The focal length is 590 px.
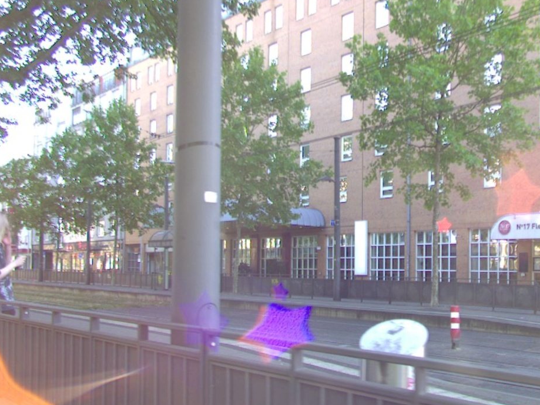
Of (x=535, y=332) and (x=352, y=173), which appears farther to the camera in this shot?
(x=352, y=173)

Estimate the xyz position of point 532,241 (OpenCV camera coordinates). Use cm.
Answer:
(1379, 194, 2917)

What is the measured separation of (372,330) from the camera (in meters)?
14.4

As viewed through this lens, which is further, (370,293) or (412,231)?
(412,231)

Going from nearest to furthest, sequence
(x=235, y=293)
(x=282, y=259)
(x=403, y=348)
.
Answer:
(x=403, y=348)
(x=235, y=293)
(x=282, y=259)

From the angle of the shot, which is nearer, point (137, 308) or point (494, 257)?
point (137, 308)

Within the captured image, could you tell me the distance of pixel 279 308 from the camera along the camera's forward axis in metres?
20.2

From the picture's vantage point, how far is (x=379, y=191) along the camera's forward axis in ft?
124

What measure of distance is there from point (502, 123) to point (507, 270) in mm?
18999

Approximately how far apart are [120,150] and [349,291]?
19.2 m

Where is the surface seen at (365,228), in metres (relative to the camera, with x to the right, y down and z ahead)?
(6.39, 1.63, 38.22)

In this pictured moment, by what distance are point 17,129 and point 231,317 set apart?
2811cm

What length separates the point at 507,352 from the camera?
992 centimetres

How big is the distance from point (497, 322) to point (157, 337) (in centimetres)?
802

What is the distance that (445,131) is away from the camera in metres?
16.6

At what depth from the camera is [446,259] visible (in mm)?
40080

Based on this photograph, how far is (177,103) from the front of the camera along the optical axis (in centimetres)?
364

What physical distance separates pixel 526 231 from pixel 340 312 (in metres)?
13.3

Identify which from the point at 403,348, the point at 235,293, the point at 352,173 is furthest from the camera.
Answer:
the point at 352,173

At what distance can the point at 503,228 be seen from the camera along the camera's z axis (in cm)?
2732

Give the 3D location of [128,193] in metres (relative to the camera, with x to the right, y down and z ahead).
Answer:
(-8.69, -0.47, 38.87)

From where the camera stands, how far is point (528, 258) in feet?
95.2

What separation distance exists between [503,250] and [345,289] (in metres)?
16.4
